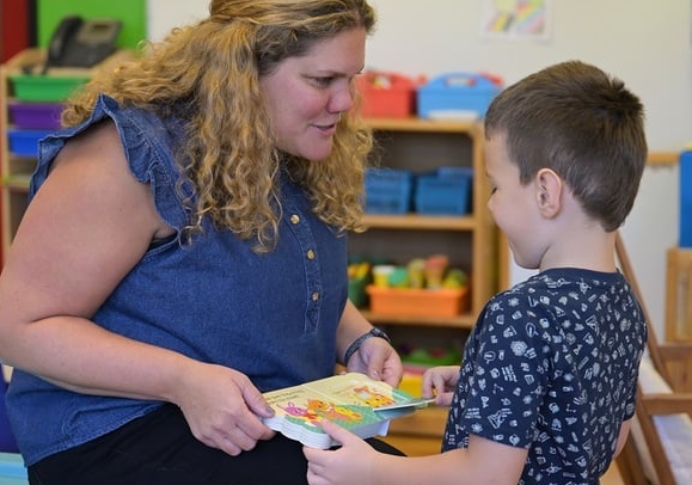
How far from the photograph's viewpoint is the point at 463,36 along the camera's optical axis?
4775 millimetres

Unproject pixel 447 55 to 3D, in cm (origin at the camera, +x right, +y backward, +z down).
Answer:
(35, -481, -64)

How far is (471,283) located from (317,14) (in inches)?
122

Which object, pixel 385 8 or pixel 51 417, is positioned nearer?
pixel 51 417

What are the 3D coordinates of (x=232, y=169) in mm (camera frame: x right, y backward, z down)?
(-146, -1806, -95)

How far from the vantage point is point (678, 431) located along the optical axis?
2.75 meters

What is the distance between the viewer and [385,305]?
15.7 ft

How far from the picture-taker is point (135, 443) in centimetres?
177

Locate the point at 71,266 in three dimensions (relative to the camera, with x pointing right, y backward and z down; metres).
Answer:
(-0.34, -1.74, 0.03)

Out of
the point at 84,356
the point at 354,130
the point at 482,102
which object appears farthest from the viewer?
the point at 482,102

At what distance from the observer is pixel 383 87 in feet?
15.6

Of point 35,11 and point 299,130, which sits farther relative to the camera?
point 35,11

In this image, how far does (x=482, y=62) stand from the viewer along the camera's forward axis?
478cm

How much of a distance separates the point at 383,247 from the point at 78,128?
3.39 meters

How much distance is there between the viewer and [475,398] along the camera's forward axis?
1606 millimetres

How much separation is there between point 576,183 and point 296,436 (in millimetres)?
461

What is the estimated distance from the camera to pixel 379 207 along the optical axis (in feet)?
15.9

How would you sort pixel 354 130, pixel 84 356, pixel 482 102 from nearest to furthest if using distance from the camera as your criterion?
pixel 84 356
pixel 354 130
pixel 482 102

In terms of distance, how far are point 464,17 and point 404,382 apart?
1254 mm

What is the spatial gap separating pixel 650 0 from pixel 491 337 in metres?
3.24

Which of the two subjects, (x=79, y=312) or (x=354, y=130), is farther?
(x=354, y=130)

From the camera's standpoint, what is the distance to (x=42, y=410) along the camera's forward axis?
1.81 meters

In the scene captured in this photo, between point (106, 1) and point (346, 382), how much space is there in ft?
11.4
